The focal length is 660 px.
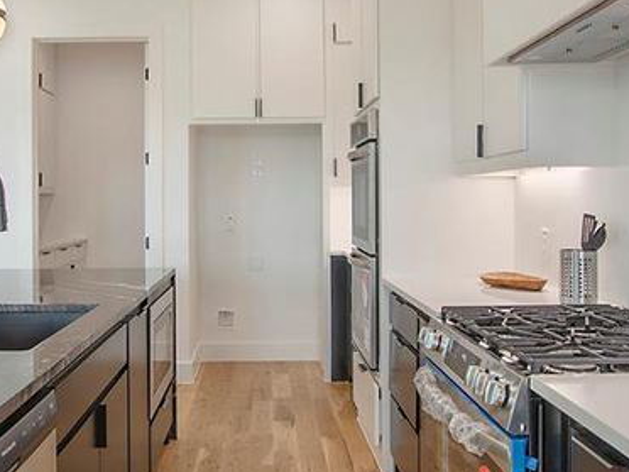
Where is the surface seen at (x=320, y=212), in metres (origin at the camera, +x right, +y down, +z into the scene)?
(0.03, -0.19, 5.04)

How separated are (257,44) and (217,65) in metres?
0.31

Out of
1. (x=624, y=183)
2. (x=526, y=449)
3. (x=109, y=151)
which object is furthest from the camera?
(x=109, y=151)

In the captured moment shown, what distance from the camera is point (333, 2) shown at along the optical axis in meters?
4.47

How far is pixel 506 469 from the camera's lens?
54.4 inches

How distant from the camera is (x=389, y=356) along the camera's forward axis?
2.84 metres

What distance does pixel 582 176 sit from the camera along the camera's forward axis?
2381 mm

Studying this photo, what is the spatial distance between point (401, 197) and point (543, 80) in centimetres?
93

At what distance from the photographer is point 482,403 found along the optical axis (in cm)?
150

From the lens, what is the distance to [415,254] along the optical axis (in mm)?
2968

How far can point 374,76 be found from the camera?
301cm

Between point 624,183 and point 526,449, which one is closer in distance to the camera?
point 526,449

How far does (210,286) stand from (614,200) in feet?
11.5

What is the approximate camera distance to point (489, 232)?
302 cm

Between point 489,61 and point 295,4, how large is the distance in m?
2.72

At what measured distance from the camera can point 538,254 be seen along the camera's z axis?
2751mm

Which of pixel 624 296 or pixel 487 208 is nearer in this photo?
pixel 624 296

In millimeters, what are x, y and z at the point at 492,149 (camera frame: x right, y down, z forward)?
(630, -314, 2433)

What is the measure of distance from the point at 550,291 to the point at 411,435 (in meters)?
0.73

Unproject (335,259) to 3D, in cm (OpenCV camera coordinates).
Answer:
(12, 15, 440)

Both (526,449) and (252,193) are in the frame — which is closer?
(526,449)

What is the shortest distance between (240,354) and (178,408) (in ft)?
4.11

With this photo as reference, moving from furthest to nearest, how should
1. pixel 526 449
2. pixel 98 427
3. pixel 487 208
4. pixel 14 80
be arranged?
pixel 14 80 → pixel 487 208 → pixel 98 427 → pixel 526 449
